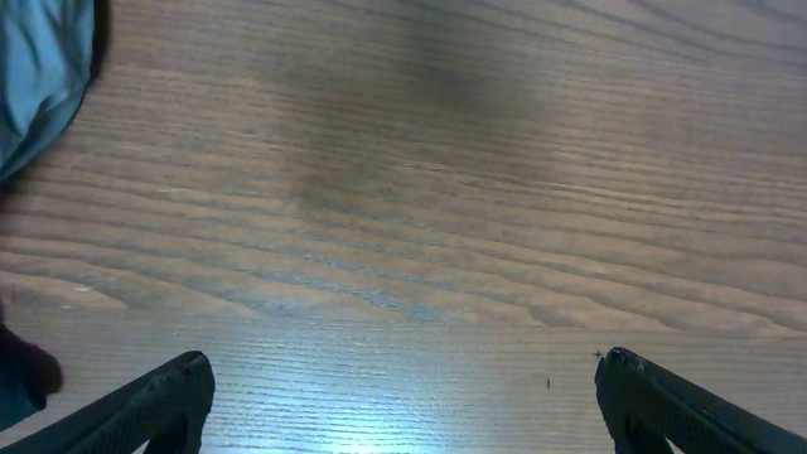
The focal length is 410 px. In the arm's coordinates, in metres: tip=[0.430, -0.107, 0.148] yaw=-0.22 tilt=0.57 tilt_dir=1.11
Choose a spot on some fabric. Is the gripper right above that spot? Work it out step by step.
Fabric: pixel (46, 25)
Spot straight below the gripper: (365, 306)
Error right in the picture ≈ -0.164 m
Error up in the picture ≈ 0.141 m
Picture right, in the arm's axes = (cos(yaw), sin(yaw)) = (cos(-0.22), sin(-0.22)) = (0.976, -0.218)
Picture up, in the arm's axes = (-sin(yaw), cos(yaw)) = (0.218, 0.976)
Move = error right × picture right + error up × picture up = -0.164 × (0.976, -0.218) + 0.141 × (0.218, 0.976) = (-0.129, 0.173) m
Goal = tip + move = (0.430, -0.107) + (-0.129, 0.173) = (0.301, 0.066) m
Distance to move = √((-0.129)² + 0.173²) = 0.216 m
Lined up (within 0.02 m)? 0.216 ≥ 0.02, so no
